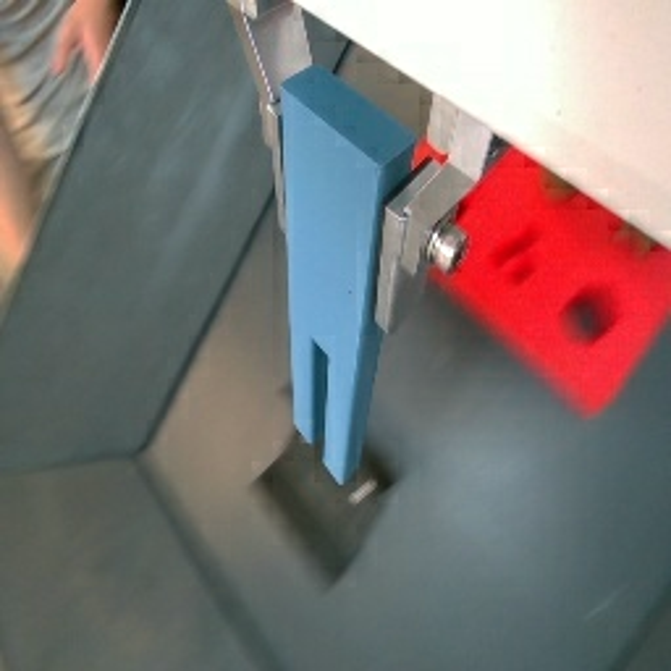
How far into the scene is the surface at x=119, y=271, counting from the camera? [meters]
0.505 meters.

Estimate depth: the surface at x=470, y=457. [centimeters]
39.8 centimeters.

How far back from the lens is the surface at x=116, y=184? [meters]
0.481 meters.

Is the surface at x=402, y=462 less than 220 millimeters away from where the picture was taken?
No.

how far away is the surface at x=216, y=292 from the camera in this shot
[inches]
21.0 inches.

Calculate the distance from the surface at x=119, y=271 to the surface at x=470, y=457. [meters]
0.438 meters.

